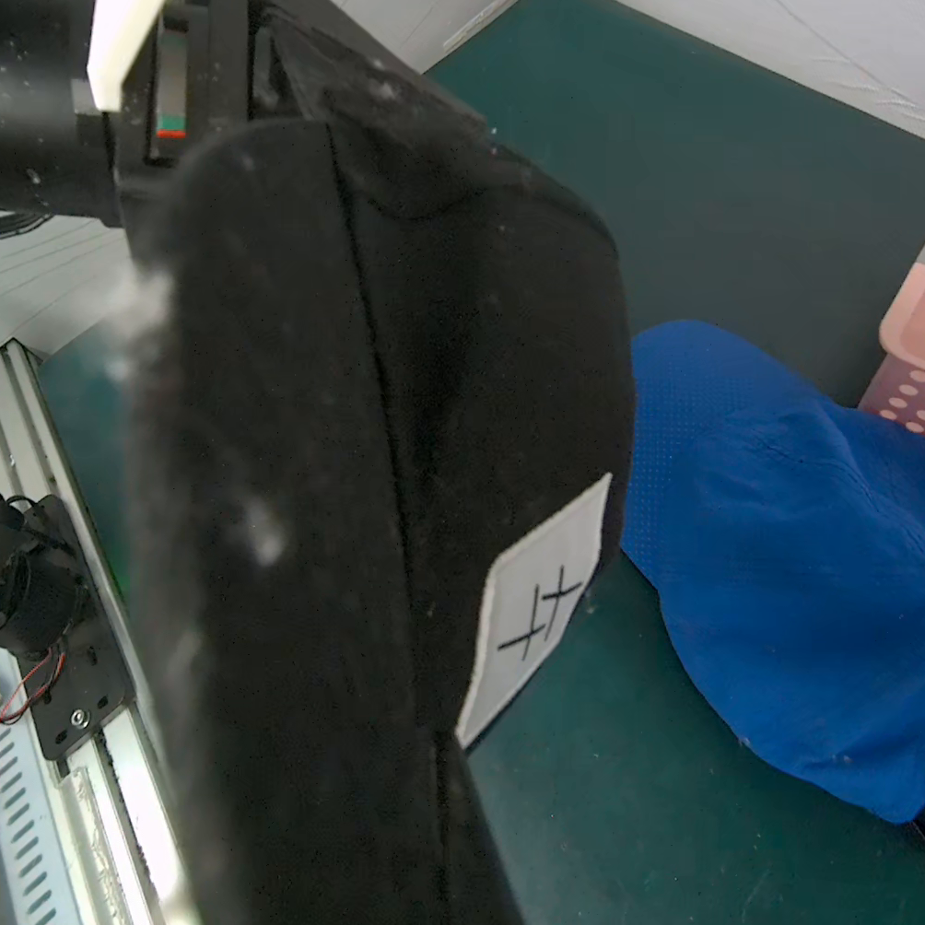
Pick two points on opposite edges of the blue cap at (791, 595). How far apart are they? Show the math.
Actual span ≈ 18.6 cm
Edges: (725, 720), (885, 421)
Span in the image = √((885 - 725)² + (720 - 421)²) = 339 px
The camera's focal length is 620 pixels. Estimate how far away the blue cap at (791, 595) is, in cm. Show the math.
Depth = focal length × actual span / span in the image = 620 × 18.6 / 339 = 34.0 cm
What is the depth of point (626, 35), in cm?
68.1
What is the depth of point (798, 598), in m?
0.32
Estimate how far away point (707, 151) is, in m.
0.57
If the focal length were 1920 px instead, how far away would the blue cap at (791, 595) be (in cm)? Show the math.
Depth = focal length × actual span / span in the image = 1920 × 18.6 / 339 = 105.3 cm
